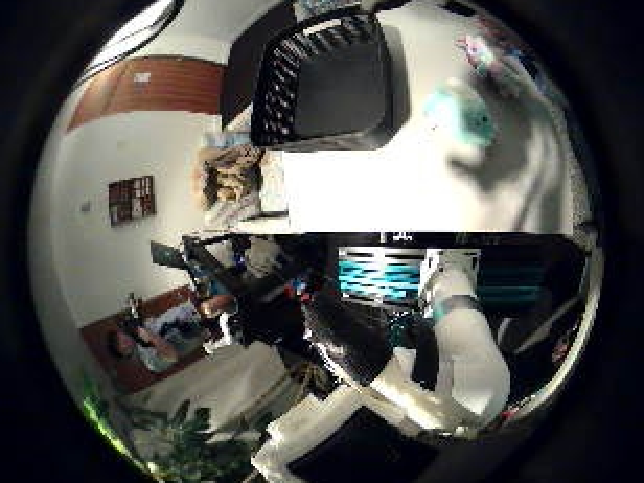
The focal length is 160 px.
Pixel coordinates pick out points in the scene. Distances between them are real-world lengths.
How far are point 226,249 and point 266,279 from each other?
1.875m

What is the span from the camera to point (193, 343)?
806mm

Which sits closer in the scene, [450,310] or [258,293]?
[450,310]

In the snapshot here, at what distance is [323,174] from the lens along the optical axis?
1.221 feet

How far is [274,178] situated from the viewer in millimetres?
899

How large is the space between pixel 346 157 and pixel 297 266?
79.7 centimetres

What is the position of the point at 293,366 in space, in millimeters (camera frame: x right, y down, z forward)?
(-242, 1126, 1159)

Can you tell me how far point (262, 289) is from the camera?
74.8 centimetres

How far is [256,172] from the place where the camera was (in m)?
0.974

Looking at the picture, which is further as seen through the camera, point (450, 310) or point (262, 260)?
point (262, 260)

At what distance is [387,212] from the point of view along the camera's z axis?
0.316 metres

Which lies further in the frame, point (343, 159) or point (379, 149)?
point (343, 159)

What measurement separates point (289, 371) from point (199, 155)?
5.785 ft

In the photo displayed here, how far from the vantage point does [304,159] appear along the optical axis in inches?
15.29

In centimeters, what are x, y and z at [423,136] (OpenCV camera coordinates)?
(19.9, -20.3, 23.7)

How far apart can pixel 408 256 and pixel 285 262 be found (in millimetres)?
859

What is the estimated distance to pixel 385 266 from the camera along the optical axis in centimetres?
39.1
